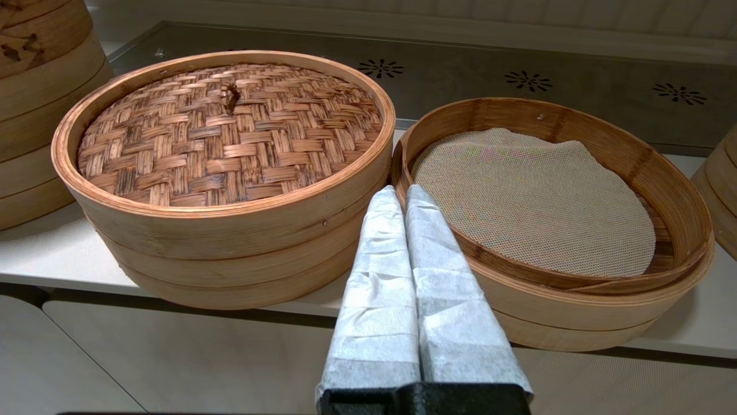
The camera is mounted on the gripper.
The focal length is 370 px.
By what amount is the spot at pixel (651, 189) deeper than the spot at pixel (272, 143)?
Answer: about 65 millimetres
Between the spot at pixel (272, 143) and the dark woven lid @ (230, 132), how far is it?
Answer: about 38 millimetres
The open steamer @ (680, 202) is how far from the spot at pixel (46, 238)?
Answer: about 584 millimetres
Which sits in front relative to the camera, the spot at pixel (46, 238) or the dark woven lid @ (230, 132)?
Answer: the dark woven lid @ (230, 132)
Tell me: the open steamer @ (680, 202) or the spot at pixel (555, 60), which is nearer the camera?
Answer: the open steamer @ (680, 202)
